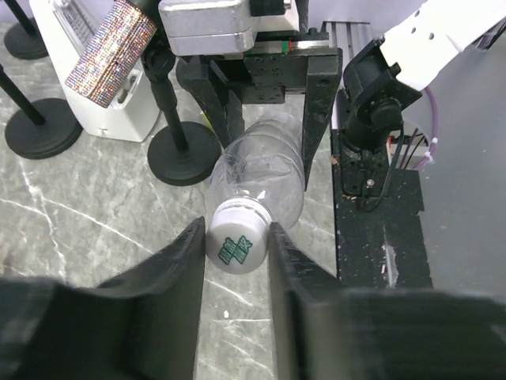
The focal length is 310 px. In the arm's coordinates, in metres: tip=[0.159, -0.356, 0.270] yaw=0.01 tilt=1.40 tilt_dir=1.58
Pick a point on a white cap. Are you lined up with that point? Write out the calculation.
White cap: pixel (236, 237)
Where the gripper would land, going straight down: (239, 228)
Gap right in the image ≈ -0.001 m
Gap up in the image ≈ -0.007 m
Image right, in the arm's axes = (cos(yaw), sin(yaw)) = (cos(0.01), sin(0.01)) = (1.000, 0.010)
Image up, in the arm's axes = (-sin(yaw), cos(yaw)) = (-0.010, 1.000)
Move = gap right * image right + gap up * image up = -0.001 * (1.000, 0.010) + (-0.007) * (-0.010, 1.000) = (-0.001, -0.007) m
Target = tip + move = (0.159, -0.356) + (-0.001, -0.007) = (0.158, -0.363) m
Distance to move = sqrt((-0.001)^2 + (-0.007)^2) = 0.007 m
Lined up (within 0.02 m)? 0.007 < 0.02, so yes
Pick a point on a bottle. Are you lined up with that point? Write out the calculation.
Bottle: pixel (255, 190)
Where the gripper would land, going straight down: (239, 228)
Gap right in the image ≈ 0.008 m
Gap up in the image ≈ 0.025 m
Image right, in the arm's axes = (cos(yaw), sin(yaw)) = (cos(0.01), sin(0.01)) = (1.000, 0.010)
Image up, in the arm's axes = (-sin(yaw), cos(yaw)) = (-0.010, 1.000)
Move = gap right * image right + gap up * image up = 0.008 * (1.000, 0.010) + 0.025 * (-0.010, 1.000) = (0.008, 0.025) m
Target = tip + move = (0.159, -0.356) + (0.008, 0.025) = (0.167, -0.331) m
Distance to move = sqrt(0.008^2 + 0.025^2) = 0.026 m
Lined up (within 0.02 m)? 0.026 >= 0.02, so no
